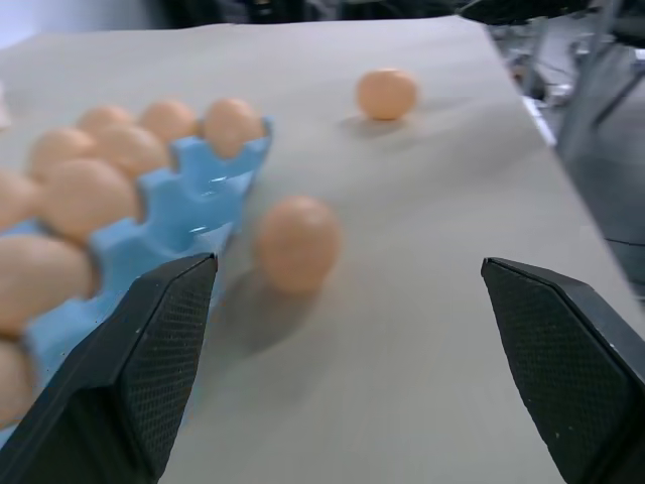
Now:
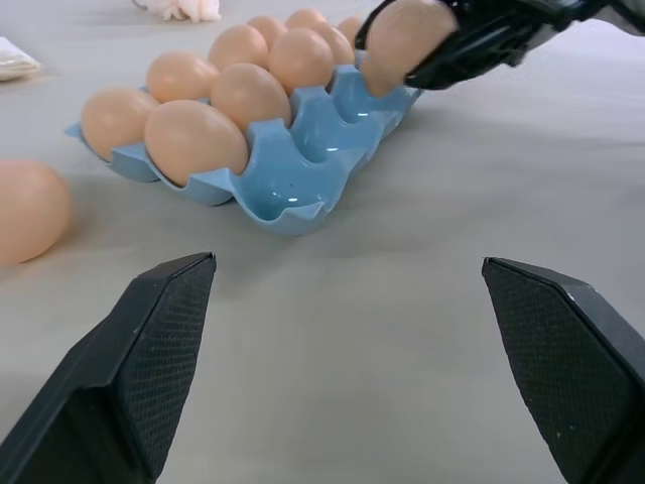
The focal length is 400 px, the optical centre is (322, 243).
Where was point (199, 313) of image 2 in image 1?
on the gripper
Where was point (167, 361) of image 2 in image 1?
on the gripper
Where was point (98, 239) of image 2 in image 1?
out of view
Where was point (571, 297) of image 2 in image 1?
on the gripper
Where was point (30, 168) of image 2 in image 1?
out of view
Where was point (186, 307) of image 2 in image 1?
on the gripper
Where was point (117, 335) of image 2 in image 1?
on the gripper
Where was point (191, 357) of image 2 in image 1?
on the gripper
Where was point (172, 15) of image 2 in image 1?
out of view
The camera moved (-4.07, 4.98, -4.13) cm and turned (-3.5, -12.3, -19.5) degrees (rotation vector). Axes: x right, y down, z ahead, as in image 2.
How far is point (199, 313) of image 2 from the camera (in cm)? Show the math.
In image 1: it moves with the camera, so can't triangulate
Depth: about 8.9 cm
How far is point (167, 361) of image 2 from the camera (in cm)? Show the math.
In image 1: it moves with the camera, so can't triangulate
Depth: about 7.1 cm
